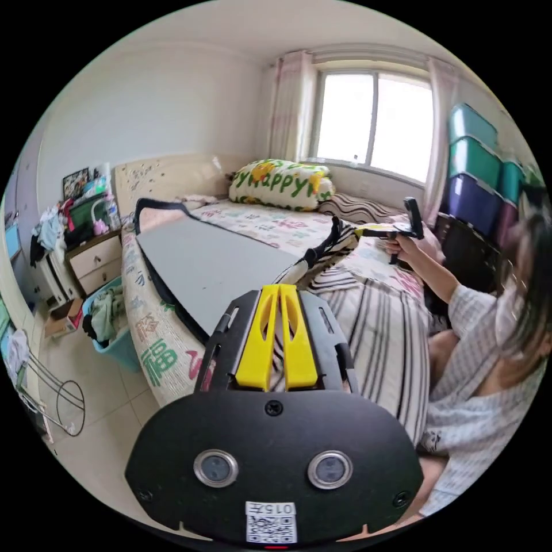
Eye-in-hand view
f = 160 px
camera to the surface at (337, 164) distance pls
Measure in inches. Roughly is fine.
about 58 inches

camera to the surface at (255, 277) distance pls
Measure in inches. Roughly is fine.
about 20 inches

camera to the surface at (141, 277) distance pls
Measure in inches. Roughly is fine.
about 19 inches

